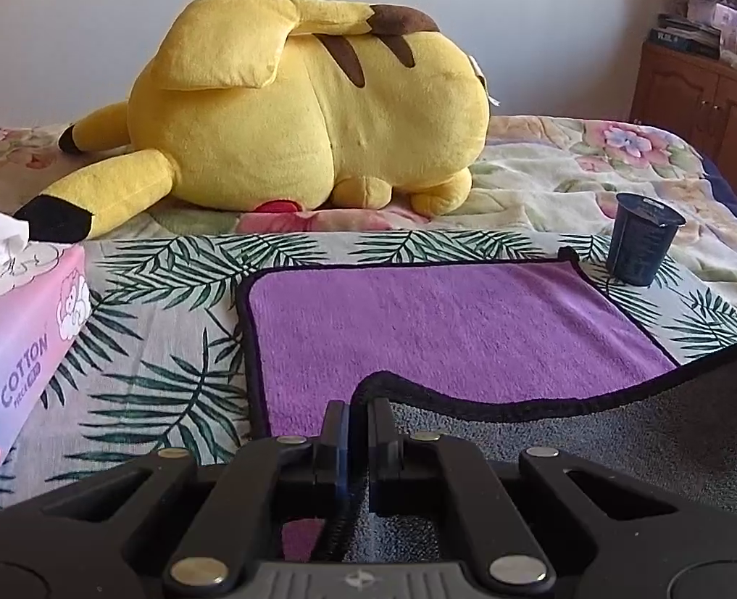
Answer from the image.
(1) Please give distance of the surface at [518, 290] from the surface at [254, 420]. I need it in centimetres. Say it as you would aloud.
Solution: Twenty-four centimetres.
(2) camera-to-surface at [327, 48] minus camera-to-surface at [653, 312], in centimetres? Say it as you would aloud.
Solution: Eleven centimetres.
(3) How far from the camera would you say the surface at [260, 349] is, in centimetres? Say it as you would aloud.
Solution: Thirty-one centimetres.
(4) How far is the surface at [327, 48] from the surface at [653, 312], in centimetres? Say it as you would aloud.
Solution: Forty-one centimetres.
(5) What margin of depth does the surface at [518, 290] have over the surface at [254, 420], in centimetres? Say it as you would aloud.
Solution: Fifteen centimetres.
(6) I'd like the distance from the camera to the surface at [568, 178]. I need it in centimetres. Say it as you would aloud.
Solution: Seventy-five centimetres.
(7) what depth is the surface at [299, 62] at
I need it in centimetres. Say it as you would aloud.
Solution: Fifty centimetres.
